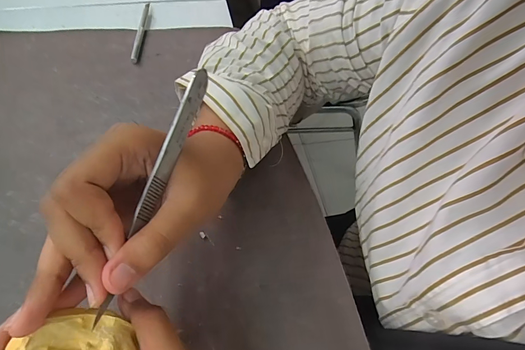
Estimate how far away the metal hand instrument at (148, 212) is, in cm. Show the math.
Edge pixels: (203, 68), (95, 325)
Physical size ≈ 14.1 cm
Apparent size = √((203 - 95)² + (325 - 68)²) = 279 px
Focal length ≈ 330 px
Distance from the camera = focal length × physical size / apparent size = 330 × 14.1 / 279 = 16.7 cm
